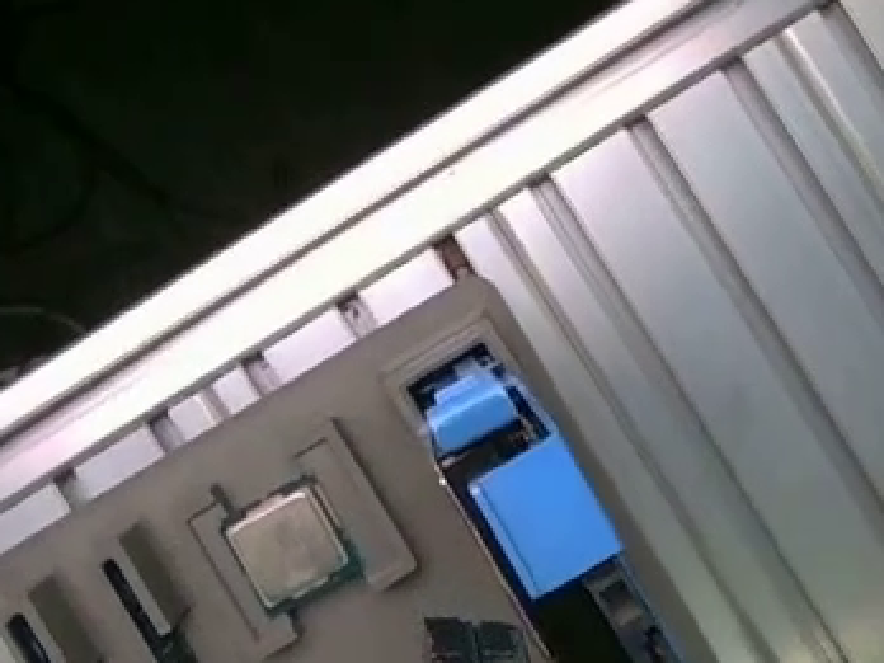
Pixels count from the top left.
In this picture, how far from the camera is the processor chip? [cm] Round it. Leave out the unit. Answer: 34
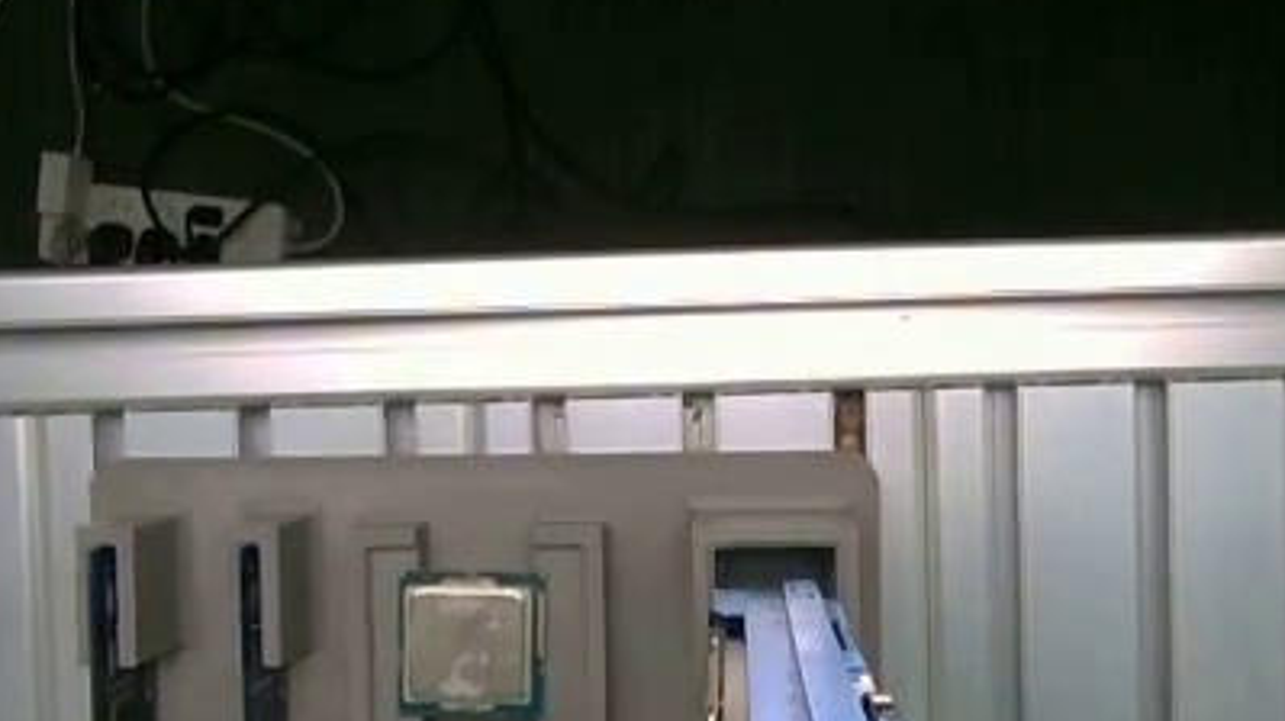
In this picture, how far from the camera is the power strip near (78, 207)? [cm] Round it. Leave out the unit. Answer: 116
